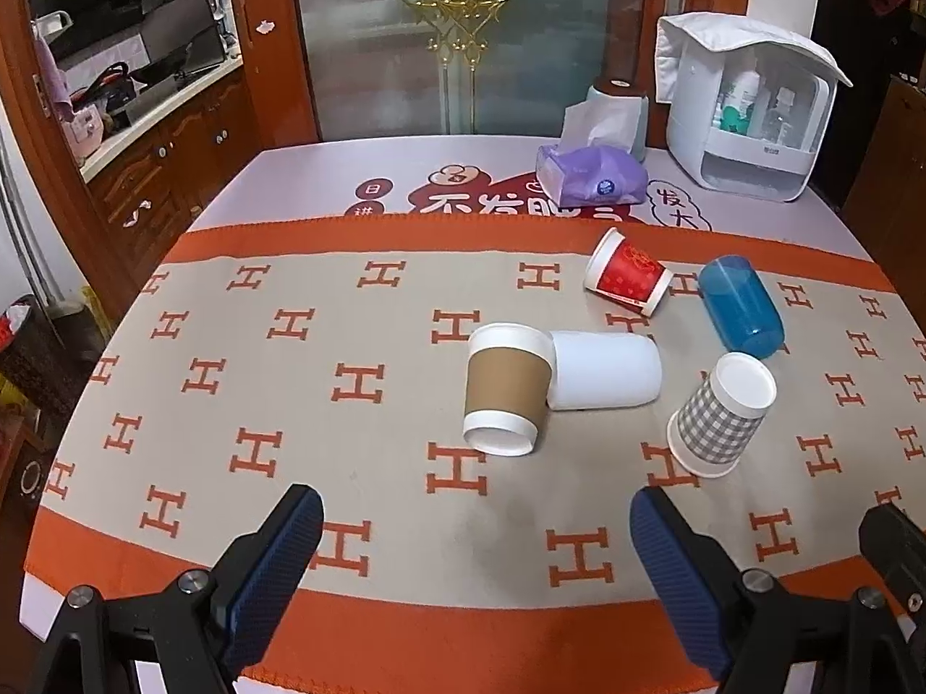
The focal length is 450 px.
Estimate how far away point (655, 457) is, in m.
0.347
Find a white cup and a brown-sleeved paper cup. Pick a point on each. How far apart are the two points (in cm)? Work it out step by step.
White cup: pixel (603, 369), depth: about 34.3 cm
Brown-sleeved paper cup: pixel (511, 358), depth: about 33.4 cm
Difference in the image plane: about 7.5 cm
Depth difference = 34.3 - 33.4 = 0.9 cm
Total distance = sqrt(difference in the image plane^2 + depth difference^2) = sqrt(7.5^2 + 0.9^2) = 7.6 cm
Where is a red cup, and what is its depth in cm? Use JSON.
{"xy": [623, 274], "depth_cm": 41.7}
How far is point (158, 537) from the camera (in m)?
0.292
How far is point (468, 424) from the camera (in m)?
0.323
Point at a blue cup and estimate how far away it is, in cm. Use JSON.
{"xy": [744, 313], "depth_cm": 39.2}
